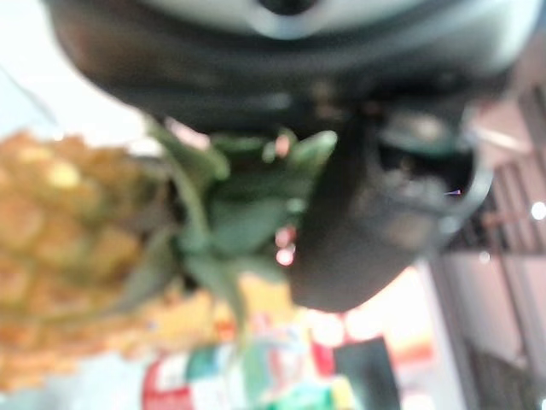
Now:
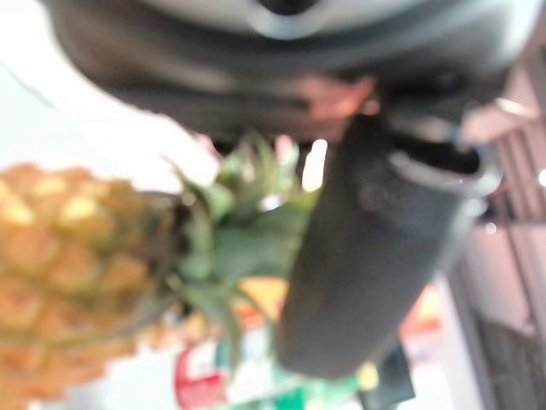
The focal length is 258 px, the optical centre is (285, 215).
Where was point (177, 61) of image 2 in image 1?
on the gripper
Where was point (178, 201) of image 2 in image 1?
moved
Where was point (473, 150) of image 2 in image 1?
on the gripper
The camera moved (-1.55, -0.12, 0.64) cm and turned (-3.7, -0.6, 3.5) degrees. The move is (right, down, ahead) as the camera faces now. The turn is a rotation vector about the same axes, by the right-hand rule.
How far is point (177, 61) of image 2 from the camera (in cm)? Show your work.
Same point in image 1: it moves with the camera, so can't triangulate
Estimated depth ~ 4.7 cm
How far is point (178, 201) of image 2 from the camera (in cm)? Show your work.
Same point in image 1: it moved, so can't triangulate
Estimated depth ~ 9.4 cm
